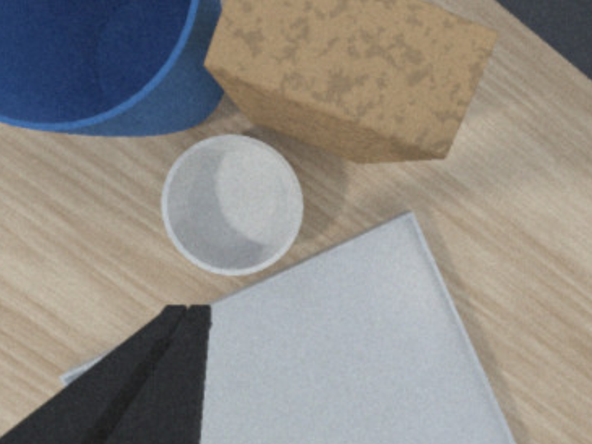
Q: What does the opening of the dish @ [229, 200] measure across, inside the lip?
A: ~0.070m
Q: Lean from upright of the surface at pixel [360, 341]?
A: ~90°
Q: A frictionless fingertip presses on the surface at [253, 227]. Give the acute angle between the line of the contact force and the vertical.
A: ~0°
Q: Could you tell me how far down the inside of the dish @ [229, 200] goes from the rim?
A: ~0.021m
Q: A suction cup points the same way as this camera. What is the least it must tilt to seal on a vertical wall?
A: ~81°
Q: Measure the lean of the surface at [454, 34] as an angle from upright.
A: ~90°
